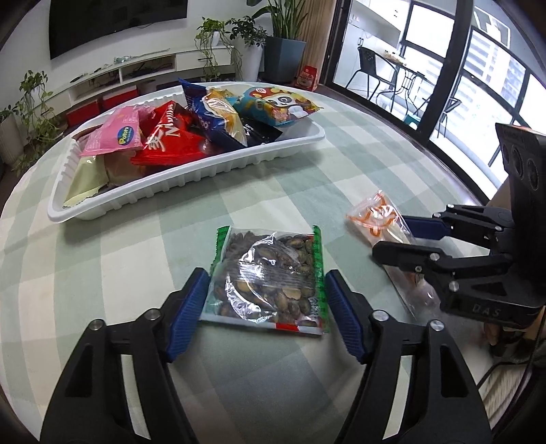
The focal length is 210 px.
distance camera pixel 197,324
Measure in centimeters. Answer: About 10.3 centimeters
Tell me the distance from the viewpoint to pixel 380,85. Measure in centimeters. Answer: About 212.5 centimeters
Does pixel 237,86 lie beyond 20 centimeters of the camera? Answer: Yes
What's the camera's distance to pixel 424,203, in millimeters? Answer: About 202 millimeters
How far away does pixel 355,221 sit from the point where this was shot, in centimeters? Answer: About 15.7 centimeters
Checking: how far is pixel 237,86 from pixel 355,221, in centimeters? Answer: About 26.7 centimeters
